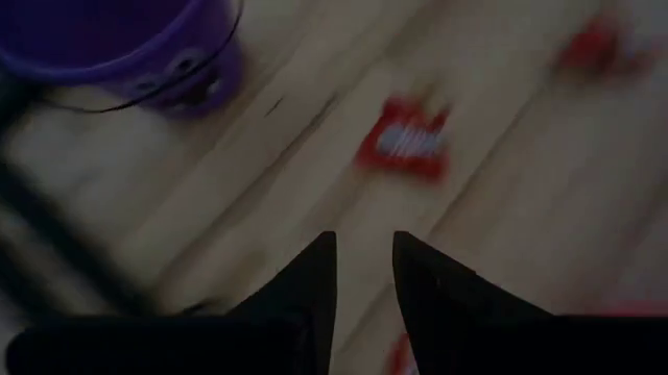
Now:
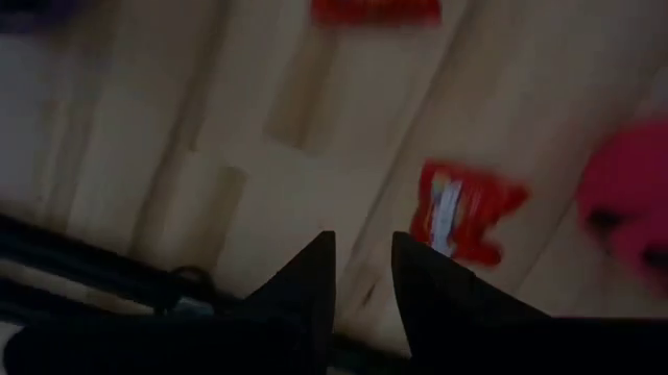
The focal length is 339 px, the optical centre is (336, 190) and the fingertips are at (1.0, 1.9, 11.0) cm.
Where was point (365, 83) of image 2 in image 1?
[380, 217]
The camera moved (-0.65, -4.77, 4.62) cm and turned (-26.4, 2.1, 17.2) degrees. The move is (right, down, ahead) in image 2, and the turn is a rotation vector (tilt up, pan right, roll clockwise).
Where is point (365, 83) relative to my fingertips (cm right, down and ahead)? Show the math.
In image 1: (380, 217)
Lens distortion: small
With the camera's turn undone = (380, 217) rotated by (26.4, -2.1, -17.2) degrees = (352, 43)
Parallax in y = 43 - 83 = -40 px
Pixels from centre = 43 - 190 = -147 px
Depth = (focal length * move down - pixels from centre * move ahead) / parallax = (339 * (-4.77) - (-147) * 4.62) / (-40) = (-1617.03 - (-679.14)) / (-40) = -937.89 / (-40) = 23.4 cm
Right of the camera = (x - centre x) * depth / focal length = (365 - 336) * 23.4 / 339 = 2.0 cm
Down from the camera = (y - centre y) * depth / focal length = (83 - 190) * 23.4 / 339 = -7.4 cm
Offset = (right, down, depth) - fingertips = (2.0, -7.4, 23.4) - (1.0, 1.9, 11.0) = (1.0, -9.3, 12.4) cm
Between the fingers? no
